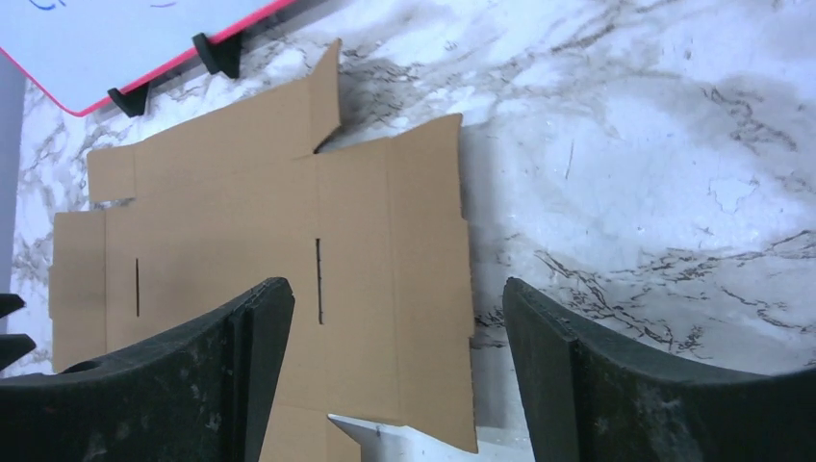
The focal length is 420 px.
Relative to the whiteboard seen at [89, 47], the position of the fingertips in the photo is lower.
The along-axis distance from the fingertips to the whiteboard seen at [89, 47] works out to 309 millimetres.
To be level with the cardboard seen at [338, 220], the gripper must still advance 112 millimetres.
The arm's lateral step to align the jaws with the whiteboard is 302 millimetres left.
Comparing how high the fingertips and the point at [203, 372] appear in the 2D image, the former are higher.
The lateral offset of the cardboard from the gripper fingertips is 45 millimetres left.
